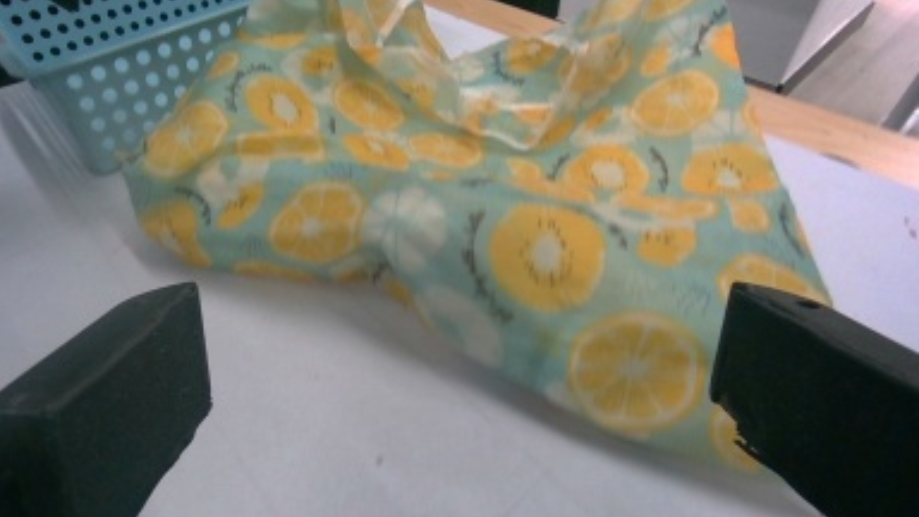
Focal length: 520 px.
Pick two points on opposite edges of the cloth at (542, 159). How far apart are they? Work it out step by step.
Actual span ≈ 34.5 cm
Endpoints: (235, 36), (817, 269)
Span in the image = √((817 - 235)² + (269 - 36)²) = 627 px
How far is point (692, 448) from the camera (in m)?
0.203
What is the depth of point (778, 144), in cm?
35.5
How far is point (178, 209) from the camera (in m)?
0.277
